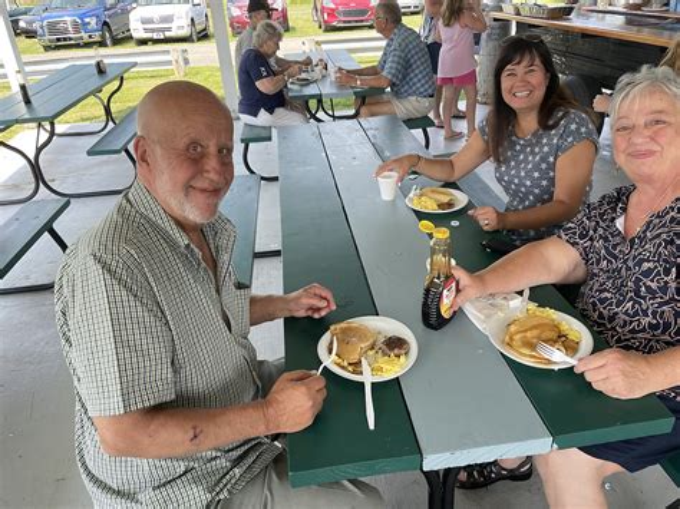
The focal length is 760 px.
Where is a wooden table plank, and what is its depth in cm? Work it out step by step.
Pixel: (352, 294)
Opposite edges: (297, 128), (357, 475)
Apparent span = sqrt((357 - 297)**2 + (475 - 128)**2) = 352 px
Real span ~ 75.1 cm
Depth = focal length * real span / apparent span = 760 * 75.1 / 352 = 162.1 cm
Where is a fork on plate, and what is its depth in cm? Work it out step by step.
Pixel: (554, 354)
Opposite edges: (537, 346), (575, 364)
Apparent span = sqrt((575 - 537)**2 + (364 - 346)**2) = 42 px
Real span ~ 8.1 cm
Depth = focal length * real span / apparent span = 760 * 8.1 / 42 = 146.6 cm
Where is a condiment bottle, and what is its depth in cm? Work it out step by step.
Pixel: (439, 283)
Opposite edges: (436, 329), (442, 228)
Apparent span = sqrt((442 - 436)**2 + (329 - 228)**2) = 101 px
Real span ~ 20.5 cm
Depth = focal length * real span / apparent span = 760 * 20.5 / 101 = 154.3 cm
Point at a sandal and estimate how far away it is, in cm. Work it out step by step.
Pixel: (494, 473)
Opposite edges: (456, 479), (532, 468)
Apparent span = sqrt((532 - 456)**2 + (479 - 468)**2) = 77 px
Real span ~ 19.7 cm
Depth = focal length * real span / apparent span = 760 * 19.7 / 77 = 194.4 cm
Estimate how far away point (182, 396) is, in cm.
146.4
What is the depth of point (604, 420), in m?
1.332
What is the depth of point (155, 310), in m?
1.369
